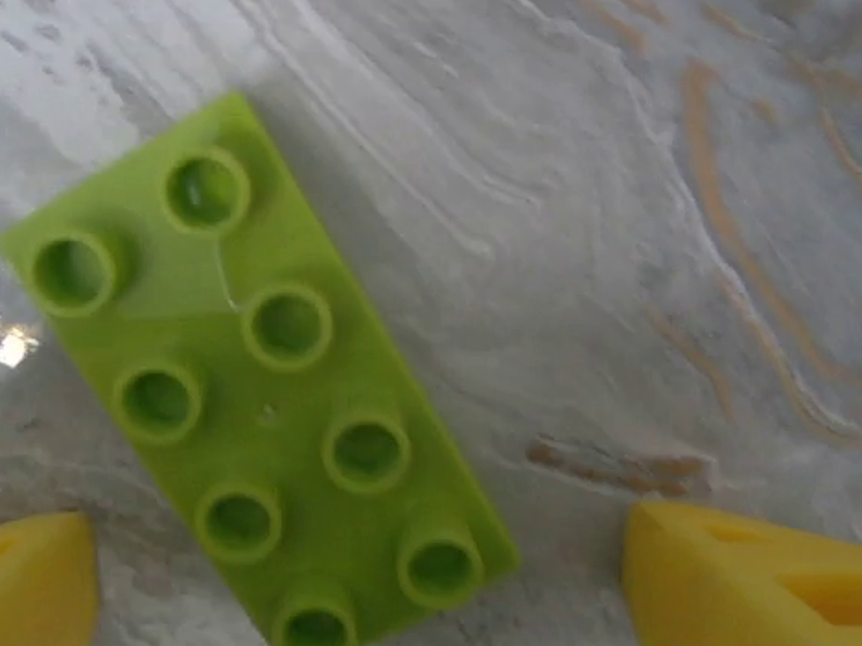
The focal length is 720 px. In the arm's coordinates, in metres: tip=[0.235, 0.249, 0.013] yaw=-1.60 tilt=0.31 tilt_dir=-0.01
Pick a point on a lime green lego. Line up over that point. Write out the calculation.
Lime green lego: at (256, 376)
Going straight down, the gripper lands at: (358, 536)
Error right in the image ~ -0.010 m
Error up in the image ~ 0.026 m
Image right, in the arm's axes = (cos(yaw), sin(yaw)) = (cos(-1.60), sin(-1.60)) = (-0.029, -1.000)
Image up, in the arm's axes = (-sin(yaw), cos(yaw)) = (1.000, -0.029)
Move = error right * image right + error up * image up = -0.010 * (-0.029, -1.000) + 0.026 * (1.000, -0.029) = (0.026, 0.009) m
New position = tip + move = (0.235, 0.249) + (0.026, 0.009) = (0.261, 0.258) m
Length of the move = sqrt(0.026**2 + 0.009**2) = 0.028 m
Already lined up (within 0.02 m)? 0.028 >= 0.02, so no
